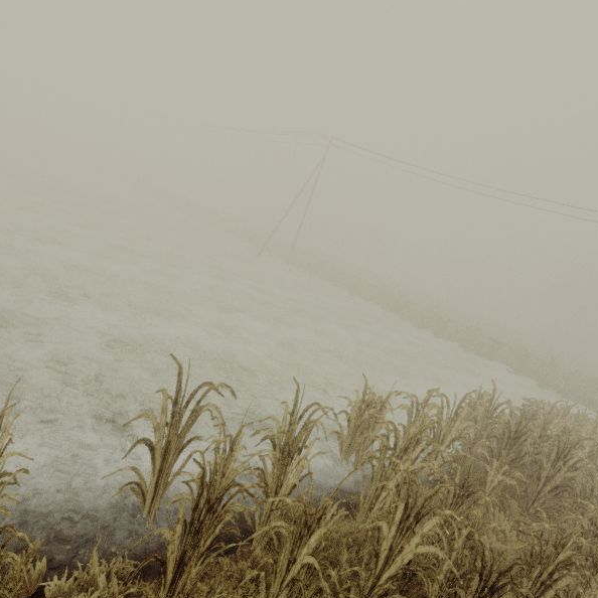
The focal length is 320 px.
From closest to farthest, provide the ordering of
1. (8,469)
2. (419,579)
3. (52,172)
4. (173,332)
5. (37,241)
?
(419,579) → (8,469) → (173,332) → (37,241) → (52,172)

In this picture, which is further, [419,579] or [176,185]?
[176,185]

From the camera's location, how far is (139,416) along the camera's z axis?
130 inches

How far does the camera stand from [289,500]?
2723 millimetres

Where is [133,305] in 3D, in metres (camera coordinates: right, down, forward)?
(-5.14, 0.20, 10.11)

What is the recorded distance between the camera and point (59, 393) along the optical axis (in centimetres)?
551

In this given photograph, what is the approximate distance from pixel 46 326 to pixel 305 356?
756 cm

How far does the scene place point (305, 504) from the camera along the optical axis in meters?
2.76

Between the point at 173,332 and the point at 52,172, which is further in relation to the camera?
the point at 52,172

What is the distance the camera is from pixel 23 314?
7.36 m

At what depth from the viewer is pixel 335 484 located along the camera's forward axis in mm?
5538

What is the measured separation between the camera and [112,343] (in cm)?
760

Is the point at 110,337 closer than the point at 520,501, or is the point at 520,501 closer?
the point at 520,501

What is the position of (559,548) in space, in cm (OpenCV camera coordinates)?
(302, 289, 371)

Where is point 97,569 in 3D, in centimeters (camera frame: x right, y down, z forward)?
(-177, 237, 290)

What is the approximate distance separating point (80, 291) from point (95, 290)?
0.50 meters

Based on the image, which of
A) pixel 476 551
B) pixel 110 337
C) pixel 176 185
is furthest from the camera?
pixel 176 185

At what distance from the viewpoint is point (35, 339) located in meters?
6.65

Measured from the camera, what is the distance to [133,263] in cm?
1430
